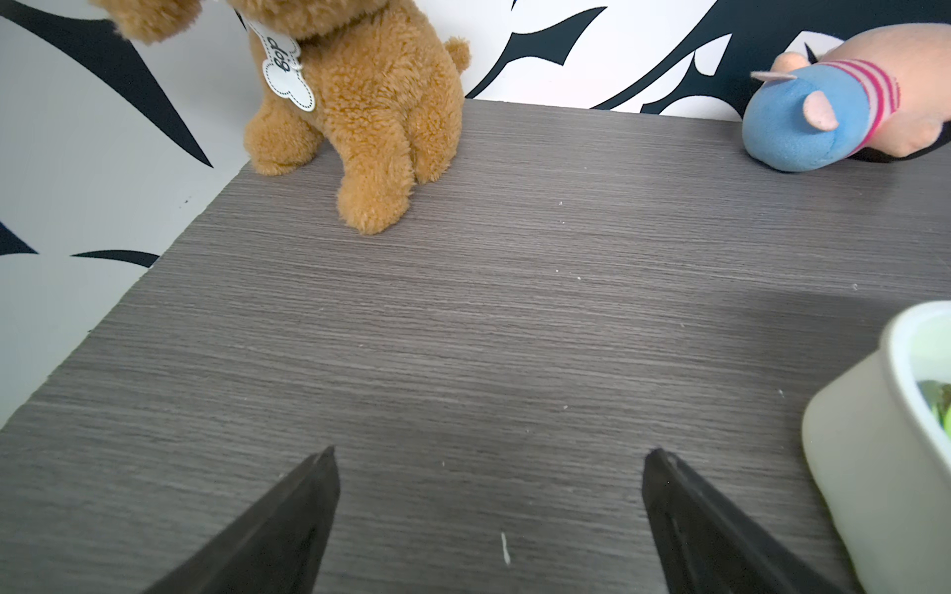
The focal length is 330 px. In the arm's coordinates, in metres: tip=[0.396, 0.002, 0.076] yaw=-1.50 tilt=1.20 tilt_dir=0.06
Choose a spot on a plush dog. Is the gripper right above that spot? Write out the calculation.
Plush dog: pixel (370, 103)
Where the gripper would land: (480, 511)
Offset right in the image ≈ -0.073 m
Offset up in the image ≈ 0.198 m
Image right, in the arm's axes = (cos(yaw), sin(yaw)) = (cos(-1.50), sin(-1.50)) = (0.071, -0.997)
Image up, in the arm's axes = (-sin(yaw), cos(yaw)) = (0.997, 0.071)
Move = offset right × image right + offset up × image up = -0.073 × (0.071, -0.997) + 0.198 × (0.997, 0.071) = (0.192, 0.087) m
Goal = tip + move = (0.396, 0.002) + (0.192, 0.087) = (0.588, 0.089) m
Length of the move = √(0.192² + 0.087²) = 0.211 m
Lined up (within 0.02 m)? 0.211 ≥ 0.02, so no
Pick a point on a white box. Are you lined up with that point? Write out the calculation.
White box: pixel (865, 463)
Where the gripper would land: (480, 511)
Offset right in the image ≈ 0.147 m
Offset up in the image ≈ 0.012 m
Image right, in the arm's axes = (cos(yaw), sin(yaw)) = (cos(-1.50), sin(-1.50)) = (0.071, -0.997)
Image up, in the arm's axes = (-sin(yaw), cos(yaw)) = (0.997, 0.071)
Move = offset right × image right + offset up × image up = 0.147 × (0.071, -0.997) + 0.012 × (0.997, 0.071) = (0.022, -0.146) m
Goal = tip + move = (0.396, 0.002) + (0.022, -0.146) = (0.418, -0.144) m
Length of the move = √(0.022² + (-0.146)²) = 0.148 m
Lined up (within 0.02 m)? 0.148 ≥ 0.02, so no
